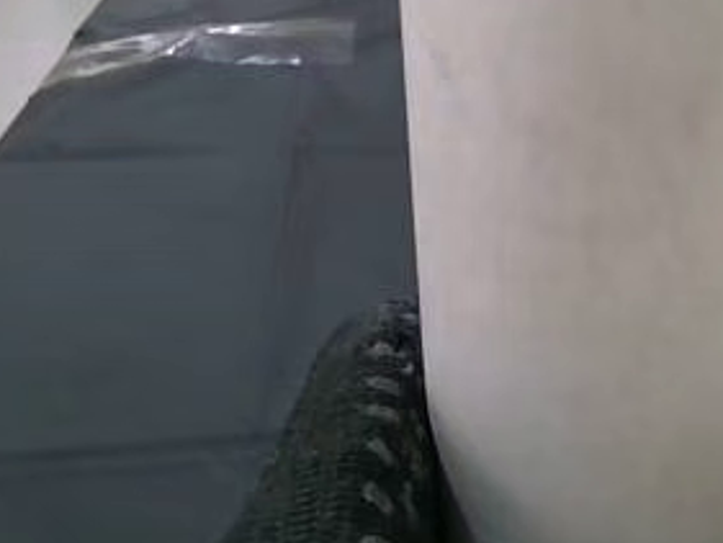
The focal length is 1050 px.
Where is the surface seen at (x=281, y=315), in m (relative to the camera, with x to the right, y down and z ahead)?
(-0.028, 0.016, 0.394)

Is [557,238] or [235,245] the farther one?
[235,245]

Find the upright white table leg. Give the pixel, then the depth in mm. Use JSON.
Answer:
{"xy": [662, 181], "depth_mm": 56}

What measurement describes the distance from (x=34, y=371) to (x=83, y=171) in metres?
0.15

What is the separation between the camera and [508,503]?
7.0 cm

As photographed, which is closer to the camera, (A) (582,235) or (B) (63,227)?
(A) (582,235)

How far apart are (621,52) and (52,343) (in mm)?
357

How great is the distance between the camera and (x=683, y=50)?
0.05 meters

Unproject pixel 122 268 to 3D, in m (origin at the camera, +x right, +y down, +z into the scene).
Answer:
(-0.091, -0.001, 0.427)

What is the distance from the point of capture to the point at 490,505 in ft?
0.24

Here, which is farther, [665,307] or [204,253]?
[204,253]

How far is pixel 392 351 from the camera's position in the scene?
8.2 centimetres

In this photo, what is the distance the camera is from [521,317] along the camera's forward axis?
2.49 inches

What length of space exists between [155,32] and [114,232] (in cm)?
23.4

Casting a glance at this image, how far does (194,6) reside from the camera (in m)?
0.69

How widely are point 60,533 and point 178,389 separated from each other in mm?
67

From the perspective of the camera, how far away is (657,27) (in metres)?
0.05

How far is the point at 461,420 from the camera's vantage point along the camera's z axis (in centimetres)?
7.1
